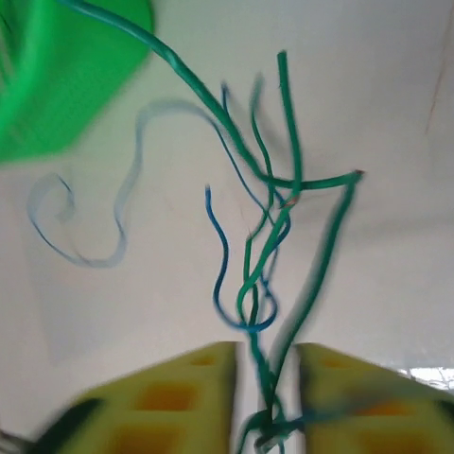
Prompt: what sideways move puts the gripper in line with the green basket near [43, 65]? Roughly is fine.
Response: 0.12 meters left

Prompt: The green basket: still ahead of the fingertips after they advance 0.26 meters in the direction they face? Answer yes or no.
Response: no

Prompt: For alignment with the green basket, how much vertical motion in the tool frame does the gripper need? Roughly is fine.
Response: 0.06 meters up

